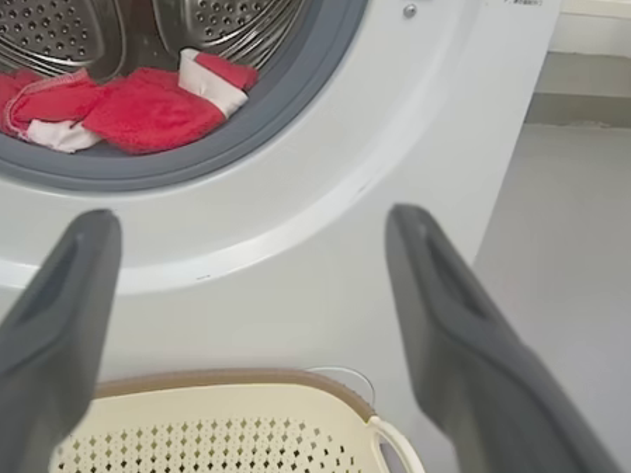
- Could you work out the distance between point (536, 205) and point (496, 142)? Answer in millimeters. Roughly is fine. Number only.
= 669
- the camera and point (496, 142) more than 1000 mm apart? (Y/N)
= N
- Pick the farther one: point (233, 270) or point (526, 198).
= point (526, 198)
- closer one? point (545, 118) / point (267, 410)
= point (267, 410)
